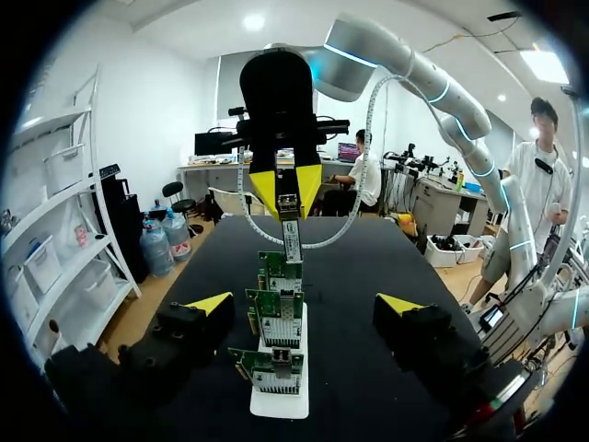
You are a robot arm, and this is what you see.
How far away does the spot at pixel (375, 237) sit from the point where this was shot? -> 61.7 centimeters
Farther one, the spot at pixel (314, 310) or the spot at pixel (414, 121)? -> The spot at pixel (414, 121)
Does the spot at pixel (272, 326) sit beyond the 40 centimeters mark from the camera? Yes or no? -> No
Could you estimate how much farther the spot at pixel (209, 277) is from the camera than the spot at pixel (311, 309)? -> 5.8 centimeters
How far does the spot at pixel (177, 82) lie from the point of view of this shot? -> 170.6 centimeters
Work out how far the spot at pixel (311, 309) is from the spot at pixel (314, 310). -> 0.6 centimeters
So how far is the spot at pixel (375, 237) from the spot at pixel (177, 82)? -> 305.8 centimeters
